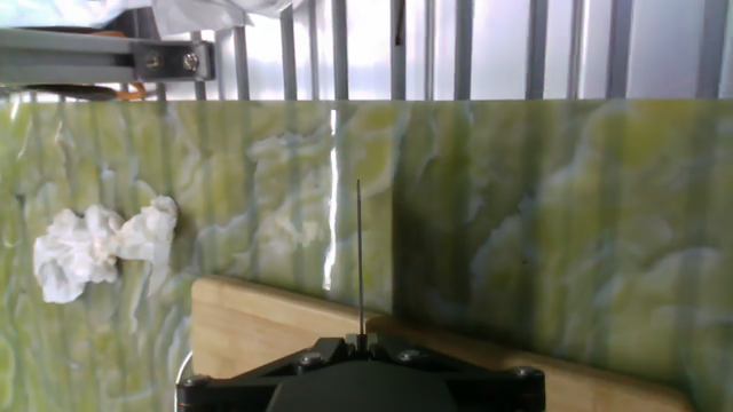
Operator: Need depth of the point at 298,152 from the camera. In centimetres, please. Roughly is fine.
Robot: 35 cm
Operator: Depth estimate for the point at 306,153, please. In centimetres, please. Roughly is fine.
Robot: 35 cm
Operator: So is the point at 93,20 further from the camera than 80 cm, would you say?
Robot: no
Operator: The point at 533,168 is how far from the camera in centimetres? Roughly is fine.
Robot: 29 cm
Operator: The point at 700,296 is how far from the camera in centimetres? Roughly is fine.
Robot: 26 cm
